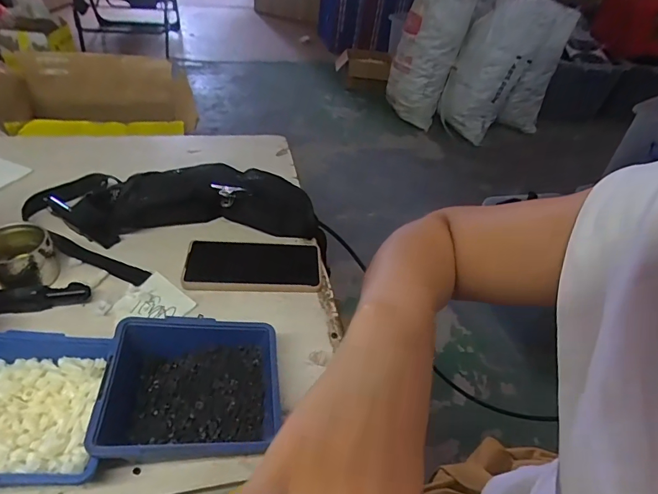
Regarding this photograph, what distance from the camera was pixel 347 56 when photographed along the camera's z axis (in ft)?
7.208

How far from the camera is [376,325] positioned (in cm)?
22.5

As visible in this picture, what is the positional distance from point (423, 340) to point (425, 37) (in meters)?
2.334

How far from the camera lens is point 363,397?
0.201m

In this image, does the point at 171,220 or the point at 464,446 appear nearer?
the point at 171,220

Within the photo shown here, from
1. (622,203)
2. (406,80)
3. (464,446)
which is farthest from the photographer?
(406,80)

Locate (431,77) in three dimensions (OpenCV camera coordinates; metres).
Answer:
(0.617, -1.019, 2.524)

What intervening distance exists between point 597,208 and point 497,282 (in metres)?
0.095

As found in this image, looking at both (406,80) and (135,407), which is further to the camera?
(406,80)

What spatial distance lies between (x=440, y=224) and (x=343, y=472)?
0.225 metres

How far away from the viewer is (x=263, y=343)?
0.405 m

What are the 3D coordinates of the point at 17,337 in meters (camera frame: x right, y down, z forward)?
(-0.266, 0.077, 0.360)

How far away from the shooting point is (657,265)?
0.220 metres

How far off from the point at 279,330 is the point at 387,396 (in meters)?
0.268

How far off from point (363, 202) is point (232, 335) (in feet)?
5.038

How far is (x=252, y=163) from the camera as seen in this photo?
716 mm

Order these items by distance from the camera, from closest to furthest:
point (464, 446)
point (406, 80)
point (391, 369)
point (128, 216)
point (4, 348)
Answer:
point (391, 369) → point (4, 348) → point (128, 216) → point (464, 446) → point (406, 80)

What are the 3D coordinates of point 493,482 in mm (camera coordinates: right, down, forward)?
(168, 241, 430)

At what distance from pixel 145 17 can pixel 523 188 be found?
2.081 m

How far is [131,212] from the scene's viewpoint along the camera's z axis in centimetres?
53.3

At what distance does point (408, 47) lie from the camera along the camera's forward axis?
2.128 m

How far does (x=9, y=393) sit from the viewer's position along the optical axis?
342 mm

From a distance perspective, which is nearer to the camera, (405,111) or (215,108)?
(215,108)
